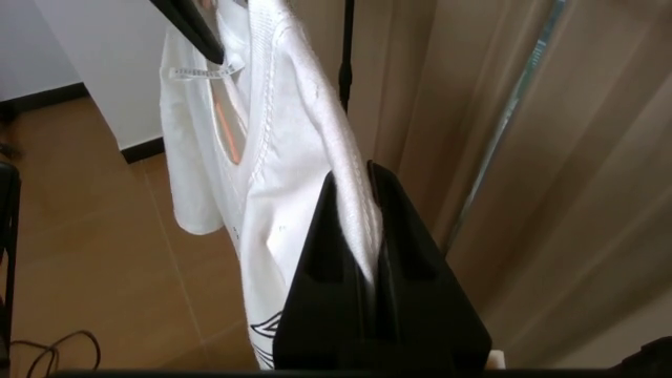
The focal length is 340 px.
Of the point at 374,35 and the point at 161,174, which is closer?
the point at 374,35

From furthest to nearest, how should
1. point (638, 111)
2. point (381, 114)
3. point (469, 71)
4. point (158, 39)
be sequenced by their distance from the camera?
point (158, 39) > point (381, 114) > point (469, 71) > point (638, 111)

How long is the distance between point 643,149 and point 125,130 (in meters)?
1.839

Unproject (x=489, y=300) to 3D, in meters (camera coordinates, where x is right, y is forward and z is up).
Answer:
(0.501, 1.061, -0.352)

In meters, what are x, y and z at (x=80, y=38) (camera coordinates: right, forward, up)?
(-0.964, 1.280, 0.581)

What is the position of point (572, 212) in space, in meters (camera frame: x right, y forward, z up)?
(0.492, 0.679, -0.047)

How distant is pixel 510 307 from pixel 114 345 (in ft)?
4.071

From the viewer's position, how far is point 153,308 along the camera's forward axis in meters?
1.179

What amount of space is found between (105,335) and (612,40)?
1.505m

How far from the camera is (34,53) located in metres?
1.743

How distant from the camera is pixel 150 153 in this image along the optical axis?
67.91 inches

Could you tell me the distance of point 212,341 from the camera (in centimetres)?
110.6

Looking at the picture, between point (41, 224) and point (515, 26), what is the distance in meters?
1.835

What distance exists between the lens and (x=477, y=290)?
110.8cm

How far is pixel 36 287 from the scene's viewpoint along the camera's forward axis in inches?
48.38

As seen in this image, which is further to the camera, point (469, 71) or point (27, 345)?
point (27, 345)

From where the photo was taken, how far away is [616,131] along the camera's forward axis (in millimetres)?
560

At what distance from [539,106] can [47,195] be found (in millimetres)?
1943

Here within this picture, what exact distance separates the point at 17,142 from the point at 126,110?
820 mm

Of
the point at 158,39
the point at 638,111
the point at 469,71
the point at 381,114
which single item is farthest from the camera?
the point at 158,39

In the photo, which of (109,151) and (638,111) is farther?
(109,151)

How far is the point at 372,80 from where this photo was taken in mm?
1007

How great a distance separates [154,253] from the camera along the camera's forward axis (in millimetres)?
1337
